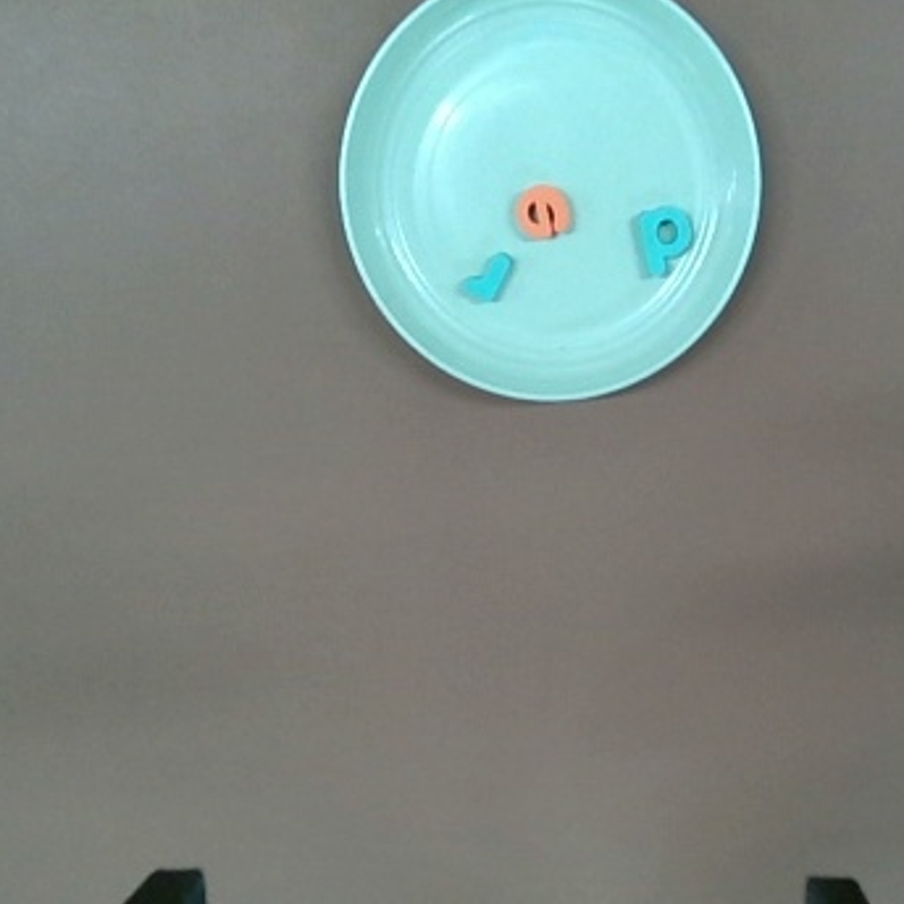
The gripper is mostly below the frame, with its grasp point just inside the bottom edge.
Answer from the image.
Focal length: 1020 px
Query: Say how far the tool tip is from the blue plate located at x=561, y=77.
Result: Approximately 41.9 centimetres.
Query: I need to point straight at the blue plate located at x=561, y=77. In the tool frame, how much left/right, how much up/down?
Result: Right 0.4 centimetres; up 23.6 centimetres.
